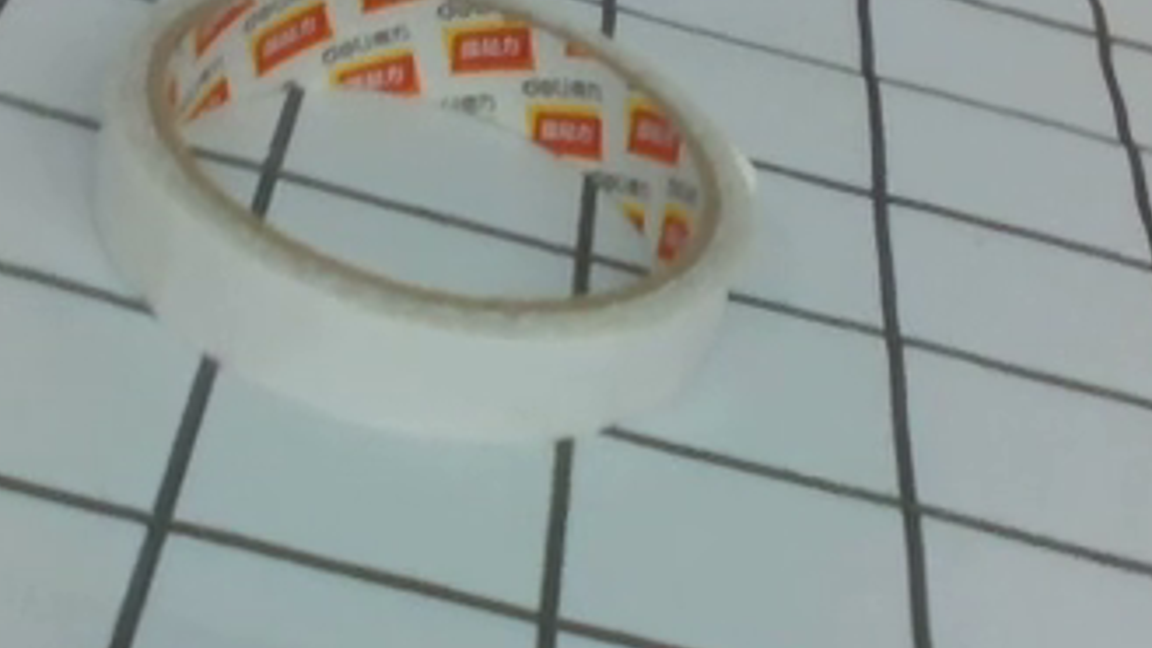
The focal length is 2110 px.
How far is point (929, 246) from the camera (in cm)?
37.2
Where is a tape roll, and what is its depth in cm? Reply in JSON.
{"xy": [386, 352], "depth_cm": 29.1}
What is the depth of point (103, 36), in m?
0.357
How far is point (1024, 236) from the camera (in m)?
0.381
